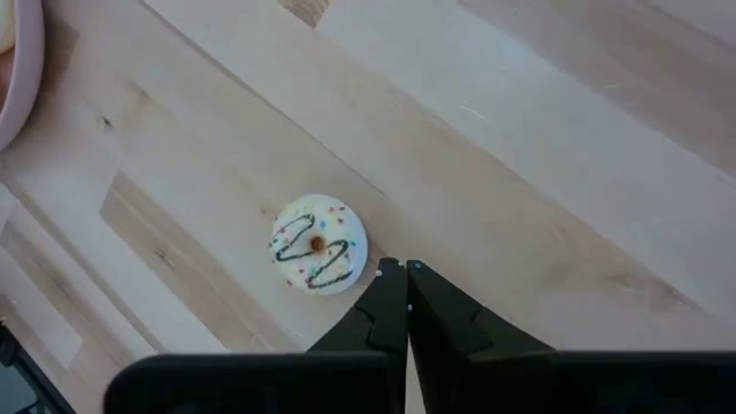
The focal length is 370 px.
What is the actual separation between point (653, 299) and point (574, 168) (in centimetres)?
6.1

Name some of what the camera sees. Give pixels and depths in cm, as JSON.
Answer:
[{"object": "beige mini donut", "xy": [319, 244], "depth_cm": 17.7}]

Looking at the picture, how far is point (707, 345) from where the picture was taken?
0.468 feet

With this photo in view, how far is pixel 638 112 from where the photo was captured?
14.4cm

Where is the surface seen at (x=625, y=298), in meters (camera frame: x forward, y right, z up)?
(0.151, 0.105, -0.036)

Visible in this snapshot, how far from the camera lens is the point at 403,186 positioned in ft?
0.583

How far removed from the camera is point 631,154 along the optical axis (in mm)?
146

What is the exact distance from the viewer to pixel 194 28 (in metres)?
0.210

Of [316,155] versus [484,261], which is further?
[316,155]

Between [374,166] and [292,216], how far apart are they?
4.6cm

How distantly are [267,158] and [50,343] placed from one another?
0.237 m

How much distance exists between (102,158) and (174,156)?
0.061 meters

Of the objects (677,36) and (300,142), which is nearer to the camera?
(677,36)

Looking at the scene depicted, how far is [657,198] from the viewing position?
144 millimetres

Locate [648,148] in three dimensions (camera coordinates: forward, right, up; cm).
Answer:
(14.4, 11.0, 2.4)

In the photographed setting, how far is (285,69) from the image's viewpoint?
19.3cm

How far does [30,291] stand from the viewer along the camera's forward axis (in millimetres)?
280

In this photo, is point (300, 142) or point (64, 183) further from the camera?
point (64, 183)
